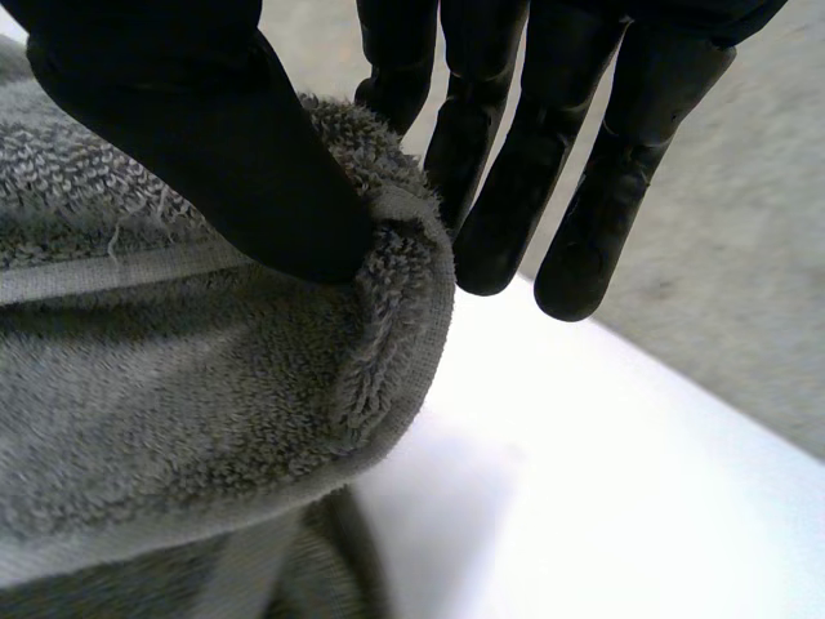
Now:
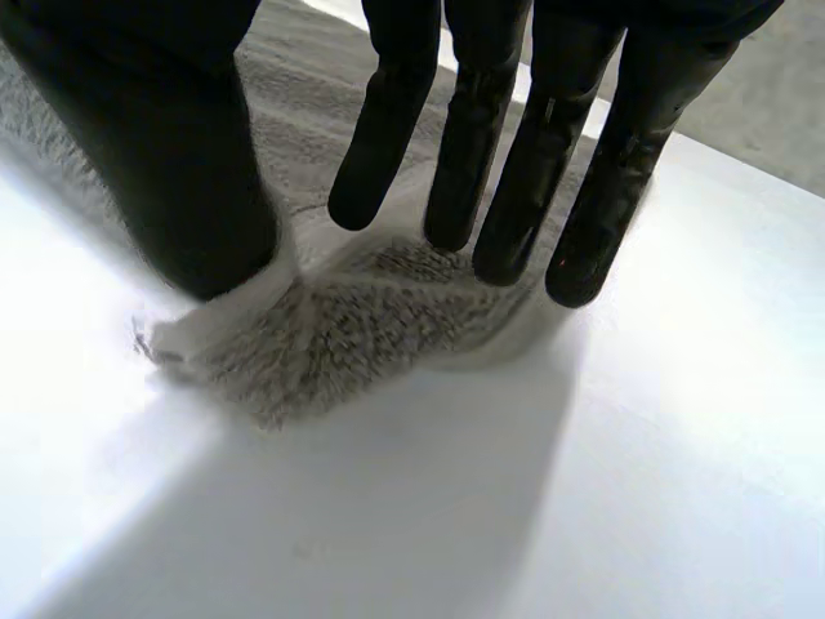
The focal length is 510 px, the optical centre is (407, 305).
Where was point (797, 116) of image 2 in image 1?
out of view
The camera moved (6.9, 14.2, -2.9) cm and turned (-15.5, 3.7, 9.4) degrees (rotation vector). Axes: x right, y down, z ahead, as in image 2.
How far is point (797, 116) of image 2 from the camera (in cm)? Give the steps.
Same point in image 1: out of view, so can't triangulate
Depth: about 54.6 cm
